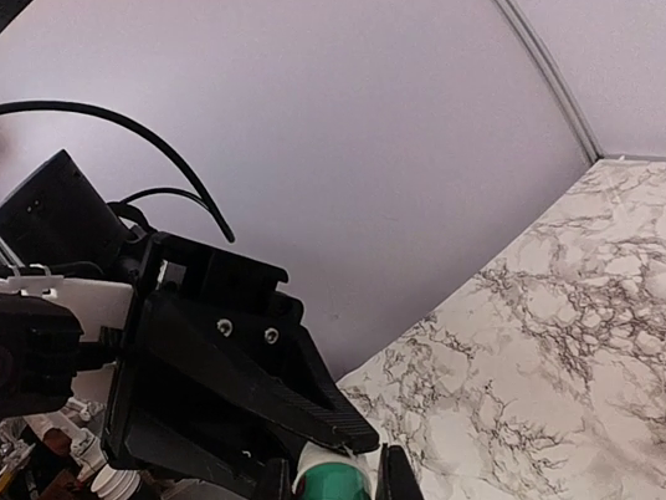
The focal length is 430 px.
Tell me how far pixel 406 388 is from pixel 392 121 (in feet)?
1.457

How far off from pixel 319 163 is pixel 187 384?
0.604 m

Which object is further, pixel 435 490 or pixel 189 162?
pixel 189 162

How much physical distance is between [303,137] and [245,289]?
0.573 m

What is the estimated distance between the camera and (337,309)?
0.766 metres

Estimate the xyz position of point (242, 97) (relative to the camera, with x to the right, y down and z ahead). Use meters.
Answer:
(-0.149, -0.256, 0.678)

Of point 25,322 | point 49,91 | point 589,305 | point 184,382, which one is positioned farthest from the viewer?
point 49,91

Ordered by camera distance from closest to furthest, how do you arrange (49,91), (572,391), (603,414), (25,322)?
(25,322)
(603,414)
(572,391)
(49,91)

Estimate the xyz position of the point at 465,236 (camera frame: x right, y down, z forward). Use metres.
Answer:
(0.249, -0.025, 0.781)

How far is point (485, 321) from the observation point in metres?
0.598

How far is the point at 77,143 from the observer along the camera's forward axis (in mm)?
641

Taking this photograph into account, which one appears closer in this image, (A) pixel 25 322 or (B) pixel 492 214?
(A) pixel 25 322

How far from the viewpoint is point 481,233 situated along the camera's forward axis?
0.785m

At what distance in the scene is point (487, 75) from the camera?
737 mm

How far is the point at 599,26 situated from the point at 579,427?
24.12 inches

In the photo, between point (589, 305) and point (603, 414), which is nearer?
point (603, 414)

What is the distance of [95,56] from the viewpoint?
0.620 meters

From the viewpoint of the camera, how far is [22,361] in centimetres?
9.9

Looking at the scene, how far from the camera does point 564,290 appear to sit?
0.527 meters

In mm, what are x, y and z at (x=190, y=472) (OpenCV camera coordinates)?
(-45, 71, 119)

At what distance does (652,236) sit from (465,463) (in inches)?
15.12

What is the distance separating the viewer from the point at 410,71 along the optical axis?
713mm

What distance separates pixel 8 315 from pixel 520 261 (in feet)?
2.267
